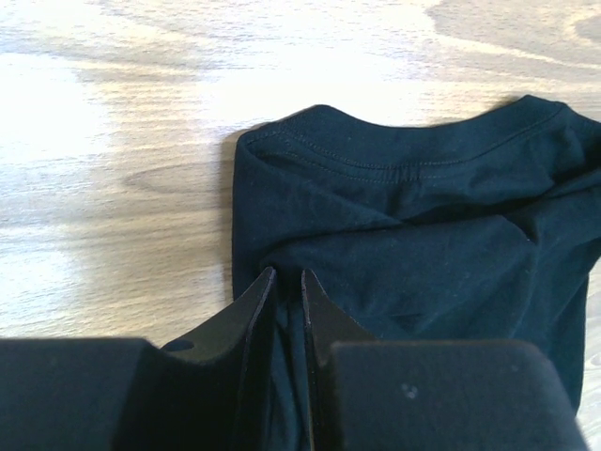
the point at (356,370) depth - 3.2 centimetres
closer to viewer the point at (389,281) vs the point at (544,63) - The point at (389,281)
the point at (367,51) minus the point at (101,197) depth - 2.4 centimetres
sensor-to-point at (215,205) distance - 16.0 centimetres
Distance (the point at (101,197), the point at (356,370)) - 14.0 centimetres
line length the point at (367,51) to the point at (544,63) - 11.9 centimetres
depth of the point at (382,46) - 16.8 centimetres
